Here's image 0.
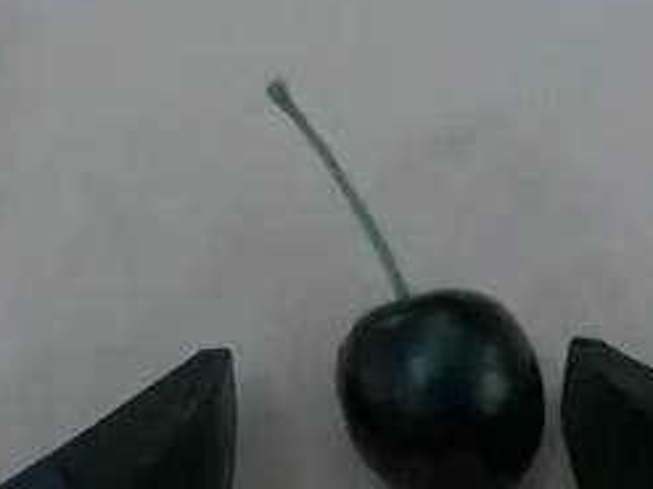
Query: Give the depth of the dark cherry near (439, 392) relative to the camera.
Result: 4.0 inches
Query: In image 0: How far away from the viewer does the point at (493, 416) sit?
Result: 4.0 inches
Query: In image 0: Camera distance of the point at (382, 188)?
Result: 5.0 inches
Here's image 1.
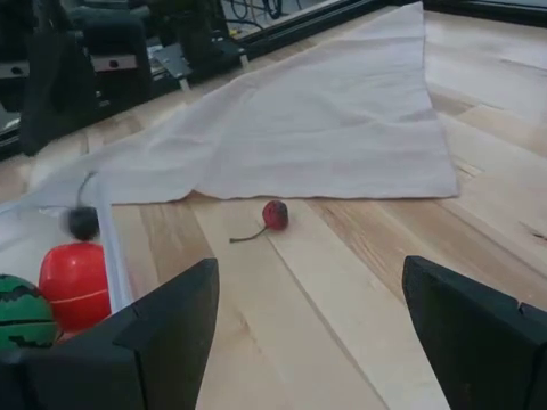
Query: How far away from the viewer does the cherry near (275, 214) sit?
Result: 11.5 inches
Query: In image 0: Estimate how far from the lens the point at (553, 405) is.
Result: 4.4 inches
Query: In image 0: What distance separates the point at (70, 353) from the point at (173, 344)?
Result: 0.6 inches
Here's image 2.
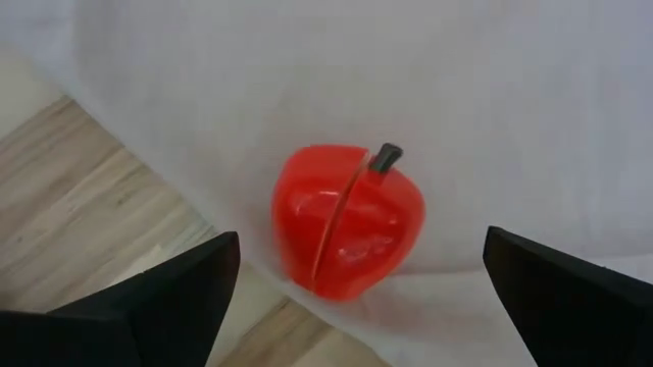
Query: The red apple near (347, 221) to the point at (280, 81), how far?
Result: 3.2 inches
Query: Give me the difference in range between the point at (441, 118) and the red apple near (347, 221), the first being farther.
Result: 1.8 inches
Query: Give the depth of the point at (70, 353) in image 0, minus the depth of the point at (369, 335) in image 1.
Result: -3.7 inches
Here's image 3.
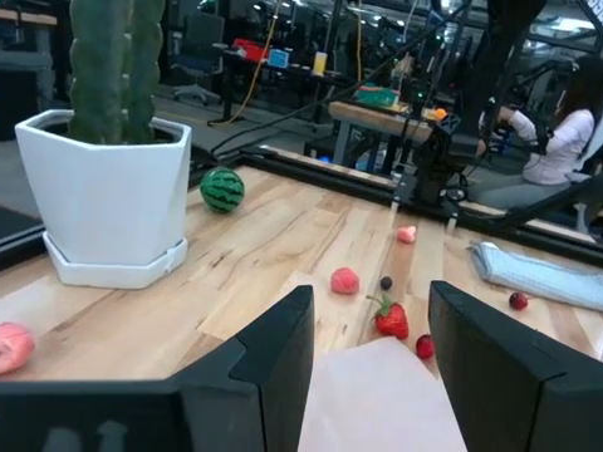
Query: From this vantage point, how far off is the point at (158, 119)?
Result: 16.6 inches
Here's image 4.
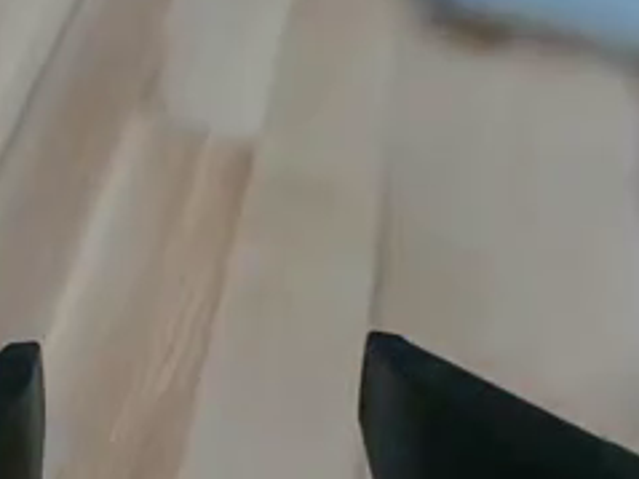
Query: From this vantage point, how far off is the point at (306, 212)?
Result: 11.2 inches
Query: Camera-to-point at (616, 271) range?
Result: 12.0 inches
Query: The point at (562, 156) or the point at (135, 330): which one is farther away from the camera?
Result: The point at (562, 156)
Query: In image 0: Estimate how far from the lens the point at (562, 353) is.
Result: 4.5 inches
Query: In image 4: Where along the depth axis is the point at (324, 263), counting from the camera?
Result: 10.8 inches
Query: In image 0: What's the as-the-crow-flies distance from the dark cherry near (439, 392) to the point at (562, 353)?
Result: 0.9 inches
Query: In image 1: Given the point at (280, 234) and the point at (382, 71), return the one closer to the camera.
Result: The point at (280, 234)
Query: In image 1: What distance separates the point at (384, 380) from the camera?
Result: 7.5 inches
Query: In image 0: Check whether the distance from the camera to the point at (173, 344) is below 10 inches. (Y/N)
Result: Y
